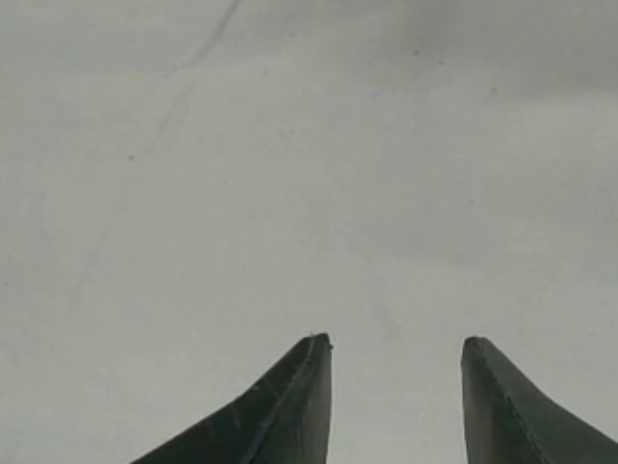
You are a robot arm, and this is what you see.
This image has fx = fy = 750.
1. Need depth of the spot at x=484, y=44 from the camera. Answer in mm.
I'd estimate 184 millimeters.
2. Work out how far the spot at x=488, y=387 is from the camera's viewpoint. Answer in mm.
Roughly 110 millimeters.
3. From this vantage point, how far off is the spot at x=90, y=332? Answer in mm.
The spot at x=90, y=332 sits about 313 millimeters away.
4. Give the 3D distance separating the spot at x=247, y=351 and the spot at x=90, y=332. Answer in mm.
It's about 69 millimeters.
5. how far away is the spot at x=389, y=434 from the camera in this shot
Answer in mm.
Its depth is about 297 millimeters.
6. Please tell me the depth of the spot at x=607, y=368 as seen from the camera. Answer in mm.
It's about 238 millimeters away.
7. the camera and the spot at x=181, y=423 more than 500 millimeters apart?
Nope
